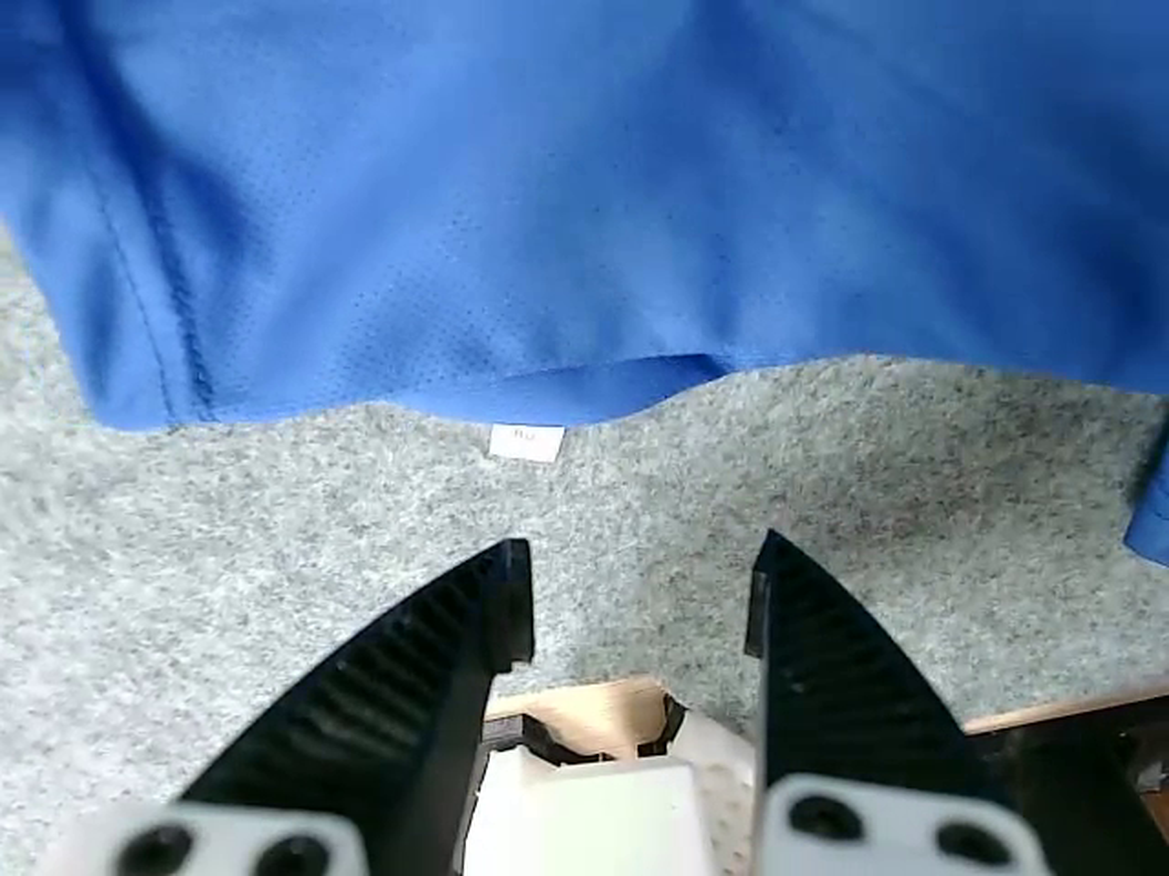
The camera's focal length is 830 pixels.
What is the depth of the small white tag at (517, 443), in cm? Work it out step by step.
Actual span ≈ 1.4 cm
Endpoints: (490, 442), (559, 445)
Apparent span = √((559 − 490)² + (445 − 442)²) = 69 px
Depth = focal length × actual span ÷ apparent span = 830 × 1.4 ÷ 69 = 16.8 cm
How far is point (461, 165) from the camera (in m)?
0.131
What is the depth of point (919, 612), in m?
0.193
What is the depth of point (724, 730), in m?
0.216
